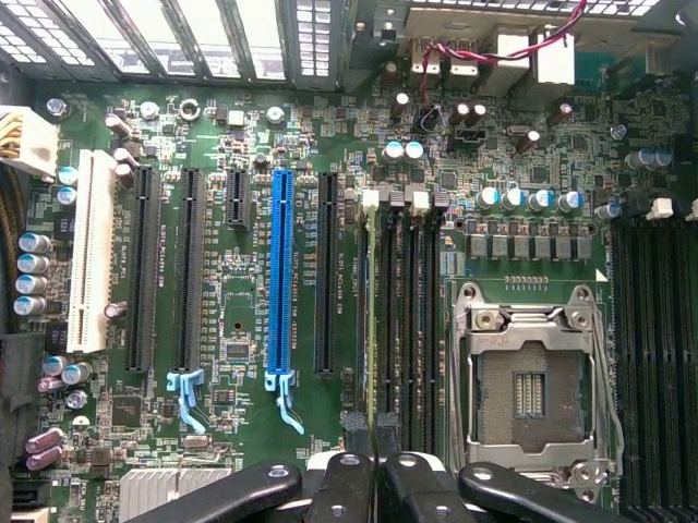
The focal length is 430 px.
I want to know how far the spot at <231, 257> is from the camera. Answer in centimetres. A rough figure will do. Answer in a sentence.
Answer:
The distance from the camera to the spot at <231, 257> is 20 cm.
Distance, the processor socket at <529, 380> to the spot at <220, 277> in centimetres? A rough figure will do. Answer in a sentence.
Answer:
The actual distance between the processor socket at <529, 380> and the spot at <220, 277> is close to 15 cm.
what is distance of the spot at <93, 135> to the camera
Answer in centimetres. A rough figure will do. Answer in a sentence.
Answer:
From the lens, the spot at <93, 135> is about 20 cm away.
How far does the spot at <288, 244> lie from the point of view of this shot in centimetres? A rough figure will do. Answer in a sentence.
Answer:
In this image, the depth of the spot at <288, 244> is roughly 19 cm.
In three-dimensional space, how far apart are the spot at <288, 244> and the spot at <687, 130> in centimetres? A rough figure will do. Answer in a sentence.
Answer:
The Euclidean distance from the spot at <288, 244> to the spot at <687, 130> measures 21 cm.
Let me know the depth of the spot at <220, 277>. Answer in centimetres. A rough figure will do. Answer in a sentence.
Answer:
The camera sees the spot at <220, 277> at a depth of 20 cm.
